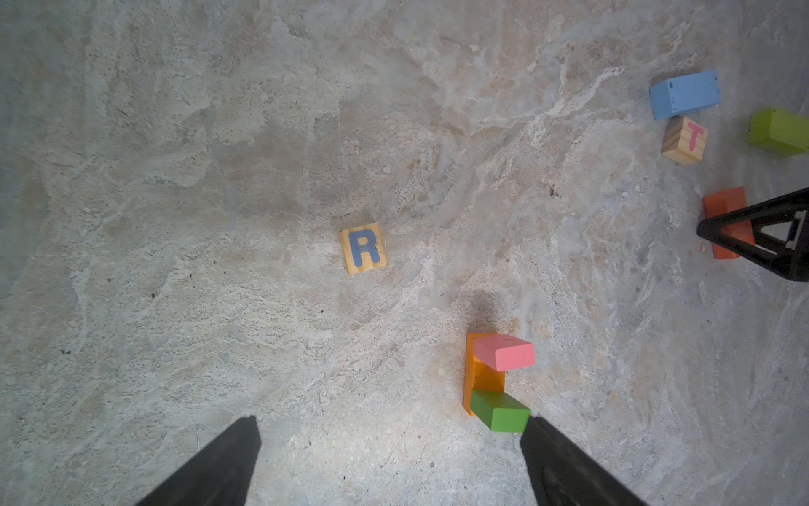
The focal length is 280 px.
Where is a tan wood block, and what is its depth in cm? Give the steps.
Location: (360, 239)
Edges: (343, 253), (384, 243)
Apparent size = √((384 − 343)² + (253 − 243)²) = 42 px
Real size ≈ 2.9 cm
Depth = focal length × real size ÷ apparent size = 280 × 2.9 ÷ 42 = 19.3 cm
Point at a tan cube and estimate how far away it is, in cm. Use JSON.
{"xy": [687, 135], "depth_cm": 26.2}
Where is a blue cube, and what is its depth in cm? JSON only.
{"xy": [687, 93], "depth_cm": 26.0}
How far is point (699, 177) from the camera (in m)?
0.284
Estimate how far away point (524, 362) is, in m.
0.194
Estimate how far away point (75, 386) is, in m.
0.181
